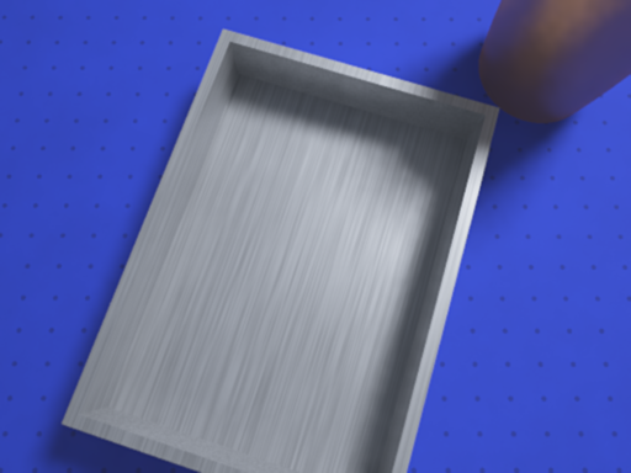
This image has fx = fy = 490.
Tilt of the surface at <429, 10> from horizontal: 0°
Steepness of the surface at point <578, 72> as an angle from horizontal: 88°
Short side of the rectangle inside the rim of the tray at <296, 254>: 13.9 centimetres
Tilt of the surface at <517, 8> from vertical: 2°
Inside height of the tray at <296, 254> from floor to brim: 3.2 centimetres
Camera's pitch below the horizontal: 77°
